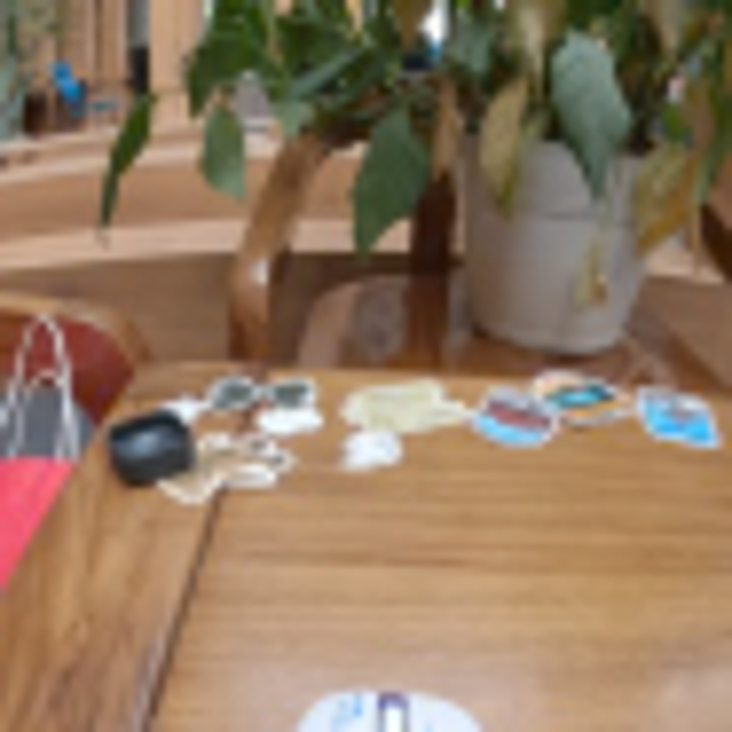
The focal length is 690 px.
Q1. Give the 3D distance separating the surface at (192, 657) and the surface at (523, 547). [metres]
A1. Looks like 0.145 m.

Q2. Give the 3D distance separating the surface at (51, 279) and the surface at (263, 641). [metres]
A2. Looks like 1.344 m.

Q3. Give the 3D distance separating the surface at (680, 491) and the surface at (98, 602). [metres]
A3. Looks like 0.279 m.

